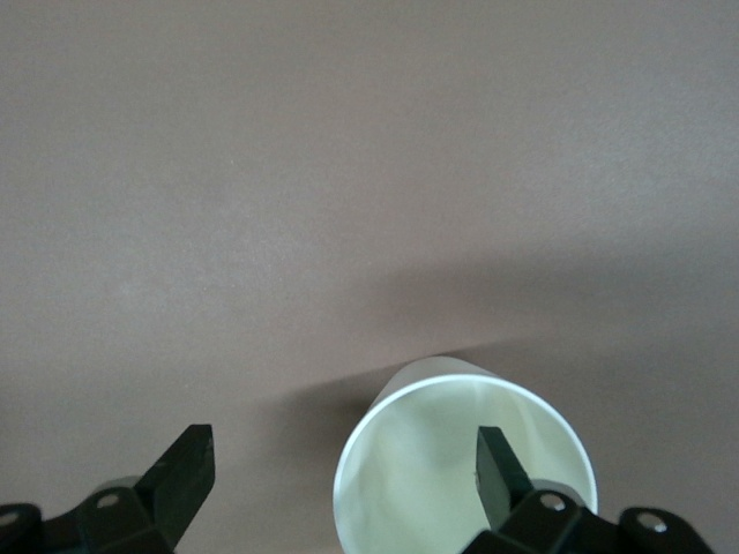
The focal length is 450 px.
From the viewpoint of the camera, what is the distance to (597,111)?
20.9cm

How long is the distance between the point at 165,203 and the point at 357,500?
0.524 ft

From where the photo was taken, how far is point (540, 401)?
0.423ft

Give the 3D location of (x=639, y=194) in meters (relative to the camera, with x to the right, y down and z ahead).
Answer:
(0.125, -0.041, 0.209)

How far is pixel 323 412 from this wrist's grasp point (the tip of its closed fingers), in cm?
5.2

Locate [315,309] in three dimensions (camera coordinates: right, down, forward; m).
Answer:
(-0.027, 0.013, 0.214)

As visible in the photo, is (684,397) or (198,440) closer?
(198,440)

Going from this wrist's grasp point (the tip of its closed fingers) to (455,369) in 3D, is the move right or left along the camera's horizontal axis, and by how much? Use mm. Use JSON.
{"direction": "right", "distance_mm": 39}

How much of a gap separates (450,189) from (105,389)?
0.635 feet

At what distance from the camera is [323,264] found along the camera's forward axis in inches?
8.41

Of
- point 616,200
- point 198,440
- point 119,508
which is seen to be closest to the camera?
point 119,508

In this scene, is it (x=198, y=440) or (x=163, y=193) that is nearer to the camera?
(x=198, y=440)

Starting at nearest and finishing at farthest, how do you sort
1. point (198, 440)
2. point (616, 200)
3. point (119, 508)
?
point (119, 508) → point (198, 440) → point (616, 200)

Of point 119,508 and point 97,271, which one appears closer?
point 119,508

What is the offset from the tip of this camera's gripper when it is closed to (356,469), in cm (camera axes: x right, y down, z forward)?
(0.4, 0.7, 0.0)

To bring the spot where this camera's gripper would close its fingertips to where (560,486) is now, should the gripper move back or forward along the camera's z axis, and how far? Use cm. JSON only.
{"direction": "back", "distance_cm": 4.4}

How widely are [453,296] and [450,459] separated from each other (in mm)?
77

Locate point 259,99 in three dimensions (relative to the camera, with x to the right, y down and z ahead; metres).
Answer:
(-0.055, -0.087, 0.213)

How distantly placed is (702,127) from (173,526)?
26.6 centimetres

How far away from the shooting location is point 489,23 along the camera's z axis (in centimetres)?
21.0

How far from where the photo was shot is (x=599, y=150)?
210 mm

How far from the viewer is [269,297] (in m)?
0.215

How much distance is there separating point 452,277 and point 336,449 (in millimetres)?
100

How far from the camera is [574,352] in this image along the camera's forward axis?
211mm

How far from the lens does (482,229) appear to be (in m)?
0.212

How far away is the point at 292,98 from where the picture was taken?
8.38 inches

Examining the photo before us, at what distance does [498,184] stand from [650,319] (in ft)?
0.317
